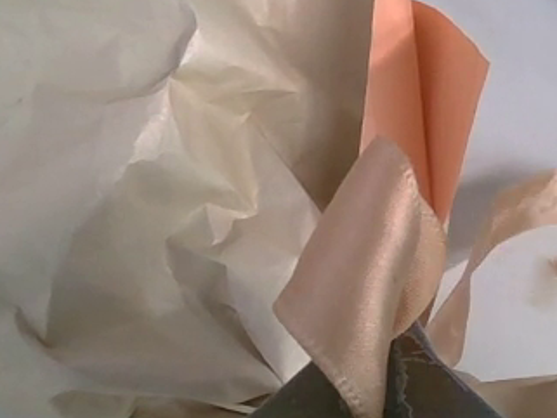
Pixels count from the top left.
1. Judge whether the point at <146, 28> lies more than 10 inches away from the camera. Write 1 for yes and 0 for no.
0
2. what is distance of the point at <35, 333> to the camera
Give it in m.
roughly 0.168 meters
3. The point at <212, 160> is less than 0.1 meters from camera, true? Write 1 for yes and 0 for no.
0
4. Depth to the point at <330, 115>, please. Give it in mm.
roughly 203 millimeters
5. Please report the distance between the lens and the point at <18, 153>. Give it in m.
roughly 0.169 meters
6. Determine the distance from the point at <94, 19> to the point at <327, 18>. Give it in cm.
roughly 6.6 centimeters
